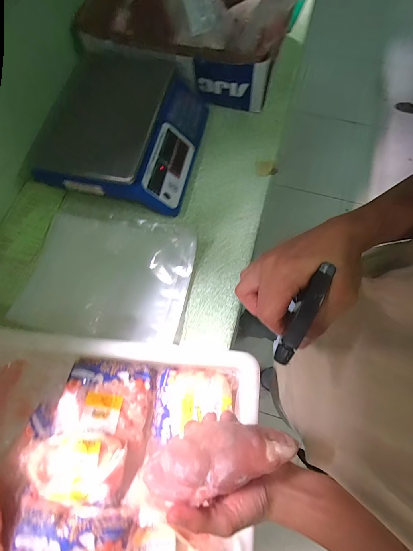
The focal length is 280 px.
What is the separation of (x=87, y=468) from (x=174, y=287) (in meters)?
0.320

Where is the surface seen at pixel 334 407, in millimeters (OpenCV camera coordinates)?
(151, 156, 334)

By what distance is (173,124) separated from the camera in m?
0.649

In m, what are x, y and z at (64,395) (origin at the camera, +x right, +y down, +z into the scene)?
(-0.232, 0.196, 0.462)

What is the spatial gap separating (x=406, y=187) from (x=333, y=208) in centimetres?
142.2

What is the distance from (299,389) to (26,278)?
582 millimetres

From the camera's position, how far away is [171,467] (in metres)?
0.252

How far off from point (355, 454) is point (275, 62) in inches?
30.27

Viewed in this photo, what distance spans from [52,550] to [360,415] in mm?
417

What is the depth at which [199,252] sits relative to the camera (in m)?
0.635

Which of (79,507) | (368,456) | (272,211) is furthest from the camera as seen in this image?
(272,211)

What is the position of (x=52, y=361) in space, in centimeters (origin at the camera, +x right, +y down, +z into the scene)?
(-28.7, 15.9, 52.8)

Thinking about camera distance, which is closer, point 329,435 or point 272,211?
point 329,435

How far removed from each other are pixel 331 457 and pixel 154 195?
528 millimetres

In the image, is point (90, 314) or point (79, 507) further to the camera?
point (90, 314)

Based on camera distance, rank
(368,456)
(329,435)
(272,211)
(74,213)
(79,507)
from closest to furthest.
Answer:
(368,456)
(329,435)
(79,507)
(74,213)
(272,211)

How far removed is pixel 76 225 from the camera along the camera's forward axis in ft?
2.092

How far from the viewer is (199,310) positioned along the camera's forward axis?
1.902 ft

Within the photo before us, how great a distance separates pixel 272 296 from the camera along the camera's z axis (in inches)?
9.92

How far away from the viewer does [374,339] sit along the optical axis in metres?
0.280

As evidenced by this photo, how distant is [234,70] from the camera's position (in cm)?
66.1

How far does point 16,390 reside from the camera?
1.753 ft

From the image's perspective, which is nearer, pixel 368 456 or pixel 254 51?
pixel 368 456
